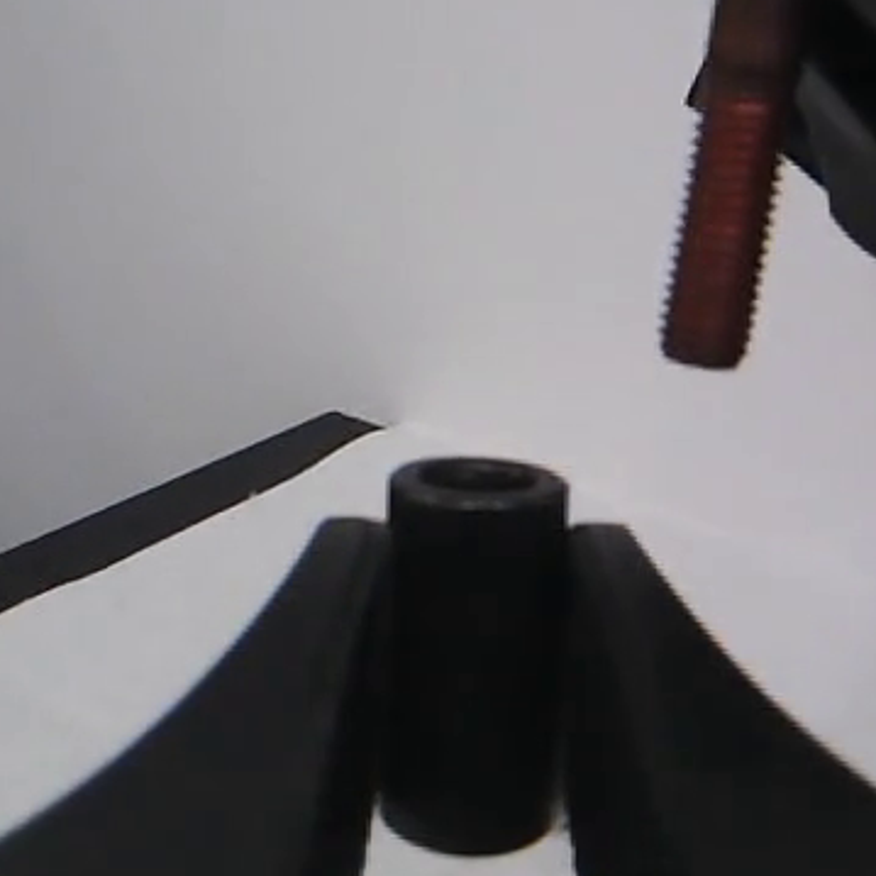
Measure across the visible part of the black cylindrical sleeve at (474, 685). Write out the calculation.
Real span ≈ 3.5 cm
Edges: (470, 855), (481, 460)
Span in pixels = √((481 - 470)² + (855 - 460)²) = 395 px
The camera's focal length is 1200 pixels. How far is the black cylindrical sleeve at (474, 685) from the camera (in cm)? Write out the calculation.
Distance from the camera = focal length · real span / span in pixels = 1200 · 3.5 / 395 = 10.6 cm
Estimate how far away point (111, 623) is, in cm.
63.4
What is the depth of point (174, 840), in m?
0.065
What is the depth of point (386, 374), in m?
0.924
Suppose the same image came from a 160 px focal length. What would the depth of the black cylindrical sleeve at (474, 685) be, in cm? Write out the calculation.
Distance from the camera = focal length · real span / span in pixels = 160 · 3.5 / 395 = 1.4 cm
